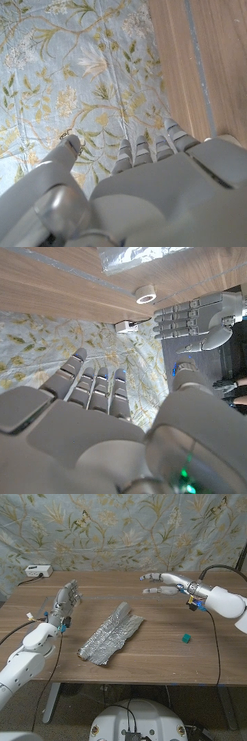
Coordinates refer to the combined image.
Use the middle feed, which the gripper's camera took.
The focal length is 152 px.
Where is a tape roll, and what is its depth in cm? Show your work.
Location: (147, 294)
Edges: (135, 297), (155, 292)
Size in pixels = sqrt((155 - 135)**2 + (297 - 292)**2) = 21 px
Real size ~ 6.4 cm
Depth = focal length * real size / size in pixels = 152 * 6.4 / 21 = 46.3 cm
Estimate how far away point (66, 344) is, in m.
0.58
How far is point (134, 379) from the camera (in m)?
0.83
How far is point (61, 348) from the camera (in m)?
0.56
